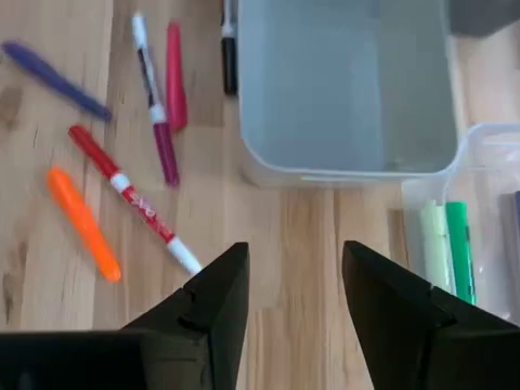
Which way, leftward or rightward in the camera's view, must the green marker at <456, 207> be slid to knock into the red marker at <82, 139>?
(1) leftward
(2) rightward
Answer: 1
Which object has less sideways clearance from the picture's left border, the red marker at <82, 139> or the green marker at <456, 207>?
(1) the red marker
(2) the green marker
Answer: 1
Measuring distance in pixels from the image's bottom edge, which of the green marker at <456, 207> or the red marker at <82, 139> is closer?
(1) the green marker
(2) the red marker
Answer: 1
